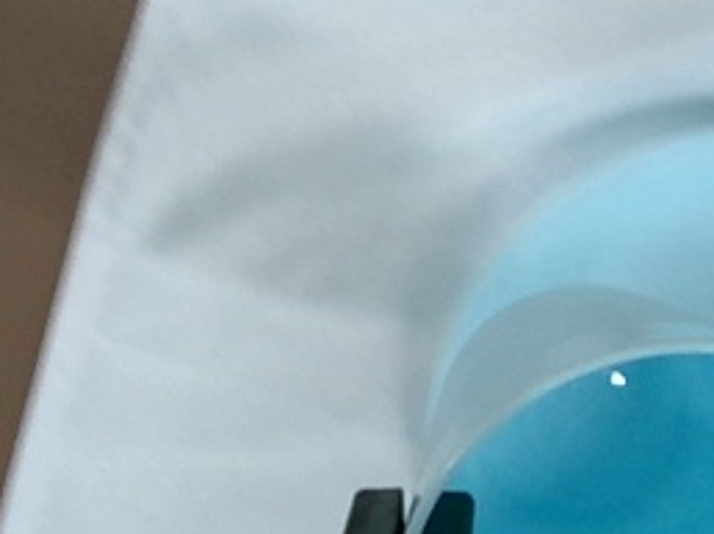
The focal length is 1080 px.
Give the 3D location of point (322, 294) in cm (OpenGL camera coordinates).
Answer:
(-0.9, -0.8, -32.4)

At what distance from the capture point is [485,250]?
1.019 ft

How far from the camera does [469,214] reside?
0.307 m

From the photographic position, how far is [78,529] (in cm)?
37.2

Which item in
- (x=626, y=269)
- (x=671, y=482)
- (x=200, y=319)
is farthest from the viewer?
(x=200, y=319)

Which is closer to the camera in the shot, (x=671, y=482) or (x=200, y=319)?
(x=671, y=482)

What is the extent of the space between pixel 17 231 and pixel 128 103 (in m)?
0.055

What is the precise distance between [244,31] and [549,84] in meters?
0.085

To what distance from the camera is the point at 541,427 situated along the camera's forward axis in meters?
0.230

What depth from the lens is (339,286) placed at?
322 mm

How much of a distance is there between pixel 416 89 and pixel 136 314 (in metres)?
0.112

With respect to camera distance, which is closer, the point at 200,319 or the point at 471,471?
the point at 471,471

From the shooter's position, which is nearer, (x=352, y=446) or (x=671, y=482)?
(x=671, y=482)

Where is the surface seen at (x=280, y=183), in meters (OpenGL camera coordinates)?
(-0.021, 0.024, -0.313)

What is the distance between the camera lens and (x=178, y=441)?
35.2 centimetres

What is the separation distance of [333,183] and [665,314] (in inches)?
3.99

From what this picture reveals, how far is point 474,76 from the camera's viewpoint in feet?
0.956

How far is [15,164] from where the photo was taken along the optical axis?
32.5cm

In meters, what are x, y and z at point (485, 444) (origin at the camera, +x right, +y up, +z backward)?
(0.027, -0.036, -0.224)

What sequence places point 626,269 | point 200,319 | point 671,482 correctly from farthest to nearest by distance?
point 200,319
point 626,269
point 671,482

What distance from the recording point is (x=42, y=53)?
0.310 meters

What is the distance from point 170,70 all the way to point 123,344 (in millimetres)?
89

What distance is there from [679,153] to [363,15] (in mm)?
94
